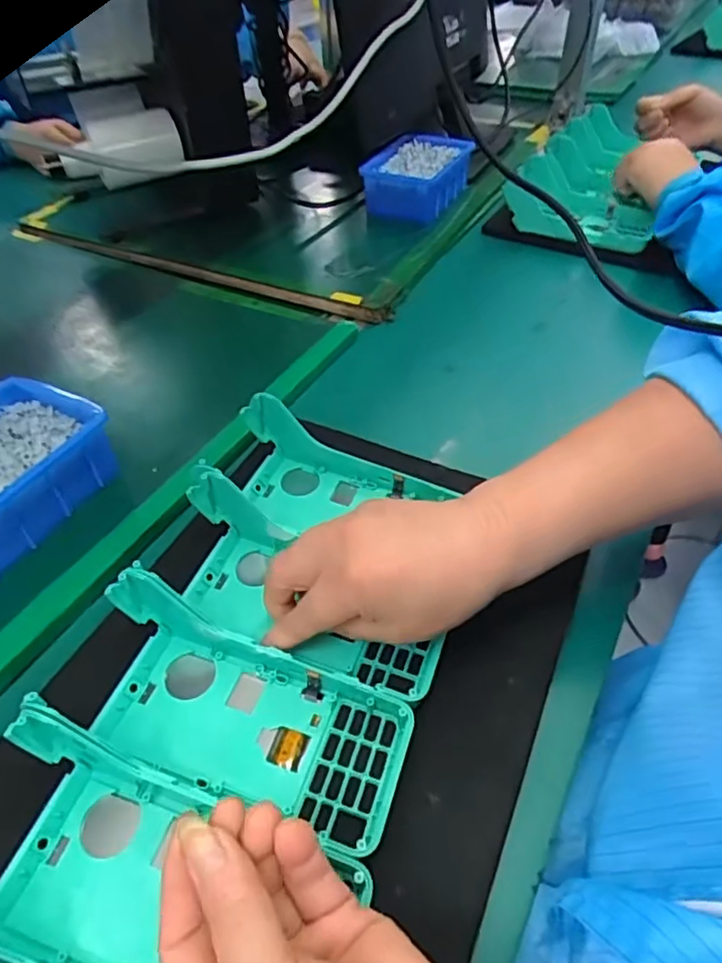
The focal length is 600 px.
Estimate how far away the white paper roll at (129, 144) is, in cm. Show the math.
Edge pixels: (62, 167), (179, 136)
Actual size ~ 14.4 cm
Size in the image = sqrt((179 - 62)**2 + (167 - 136)**2) = 121 px
Distance = focal length * actual size / size in the image = 600 * 14.4 / 121 = 71.4 cm
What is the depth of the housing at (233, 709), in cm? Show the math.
Edge pixels: (107, 598), (406, 754)
Actual size ~ 16.5 cm
Size in the image = sqrt((406 - 107)**2 + (754 - 598)**2) = 337 px
Distance = focal length * actual size / size in the image = 600 * 16.5 / 337 = 29.4 cm
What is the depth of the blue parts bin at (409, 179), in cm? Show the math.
Edge pixels: (358, 171), (469, 171)
Actual size ~ 13.6 cm
Size in the image = 469 - 358 = 111 px
Distance = focal length * actual size / size in the image = 600 * 13.6 / 111 = 73.5 cm
